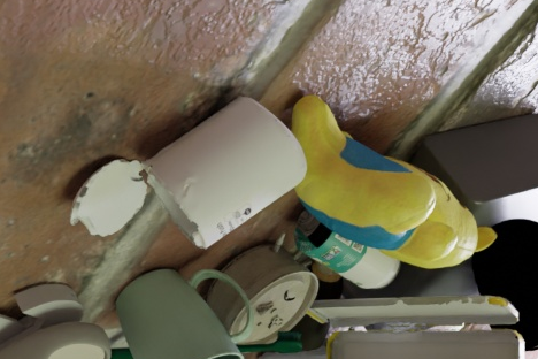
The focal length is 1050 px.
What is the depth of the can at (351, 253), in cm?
98.3
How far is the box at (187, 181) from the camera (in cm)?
76.6
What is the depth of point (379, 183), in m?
0.841
